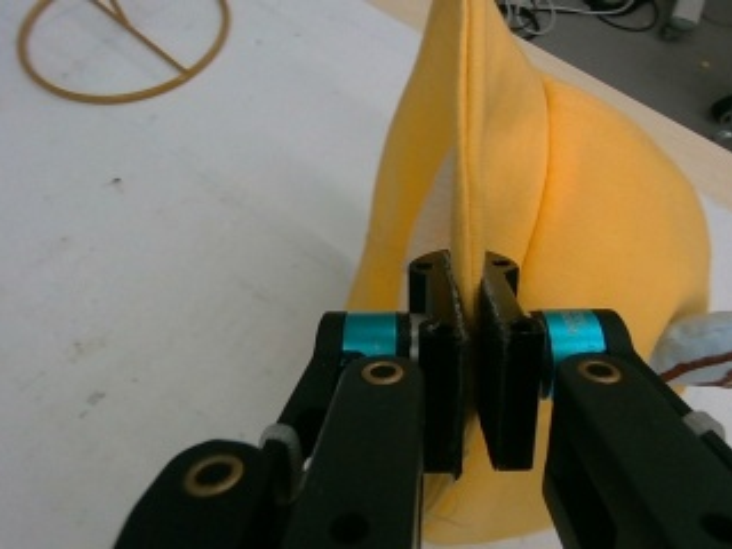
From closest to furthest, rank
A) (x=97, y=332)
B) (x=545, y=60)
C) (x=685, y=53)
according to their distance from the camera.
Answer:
(x=97, y=332), (x=545, y=60), (x=685, y=53)

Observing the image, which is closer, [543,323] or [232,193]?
[543,323]

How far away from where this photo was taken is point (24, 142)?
363mm

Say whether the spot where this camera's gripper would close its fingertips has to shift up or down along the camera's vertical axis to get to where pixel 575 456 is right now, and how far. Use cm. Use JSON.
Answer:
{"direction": "down", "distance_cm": 1.9}

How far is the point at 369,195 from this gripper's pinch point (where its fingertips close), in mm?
227

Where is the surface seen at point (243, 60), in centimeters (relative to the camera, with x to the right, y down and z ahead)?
(-9.4, -16.5, 39.1)

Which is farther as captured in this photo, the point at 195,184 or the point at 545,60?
the point at 545,60

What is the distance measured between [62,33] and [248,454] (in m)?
0.469

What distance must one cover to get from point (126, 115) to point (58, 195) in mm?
75

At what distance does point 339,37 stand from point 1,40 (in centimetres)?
26.3

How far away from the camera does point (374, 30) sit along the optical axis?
401 mm

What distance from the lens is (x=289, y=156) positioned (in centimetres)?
34.8

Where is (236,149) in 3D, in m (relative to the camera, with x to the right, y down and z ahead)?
(-0.089, -0.087, 0.353)

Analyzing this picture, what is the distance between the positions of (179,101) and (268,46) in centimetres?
8.2

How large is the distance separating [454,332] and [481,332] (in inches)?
0.43

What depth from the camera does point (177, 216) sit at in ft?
1.086

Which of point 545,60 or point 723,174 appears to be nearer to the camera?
point 723,174

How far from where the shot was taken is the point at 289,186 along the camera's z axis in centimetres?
33.8

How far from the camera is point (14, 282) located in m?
0.315

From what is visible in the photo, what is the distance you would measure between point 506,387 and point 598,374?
0.56 inches

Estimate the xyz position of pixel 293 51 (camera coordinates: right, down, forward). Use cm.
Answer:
(-5.6, -17.5, 39.3)

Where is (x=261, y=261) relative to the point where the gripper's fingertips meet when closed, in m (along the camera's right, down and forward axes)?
(-0.082, -0.014, 0.202)

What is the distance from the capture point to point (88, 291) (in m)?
0.310

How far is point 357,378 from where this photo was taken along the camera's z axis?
70mm

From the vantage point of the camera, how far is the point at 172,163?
0.350 meters

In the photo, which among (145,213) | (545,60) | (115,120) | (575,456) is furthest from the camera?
(545,60)

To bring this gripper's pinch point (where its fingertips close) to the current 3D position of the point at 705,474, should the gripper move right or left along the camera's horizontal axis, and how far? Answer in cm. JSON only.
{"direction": "right", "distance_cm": 1.7}
